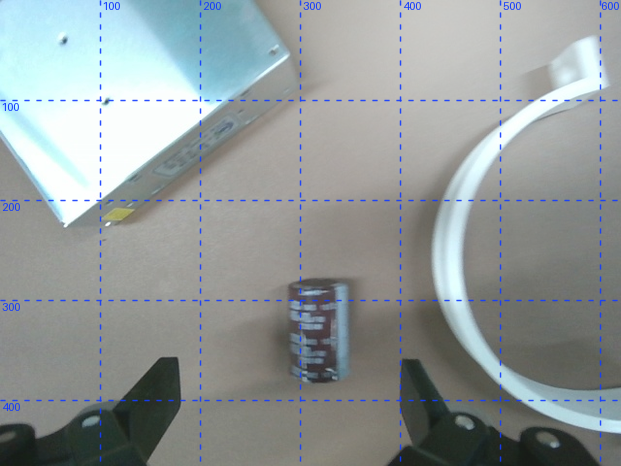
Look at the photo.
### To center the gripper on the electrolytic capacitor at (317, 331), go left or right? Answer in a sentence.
Compared with the jaws, the electrolytic capacitor at (317, 331) is off to the right.

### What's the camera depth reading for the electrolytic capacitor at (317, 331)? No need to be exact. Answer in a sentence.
By my estimate, the electrolytic capacitor at (317, 331) is 0.18 meters from the camera.

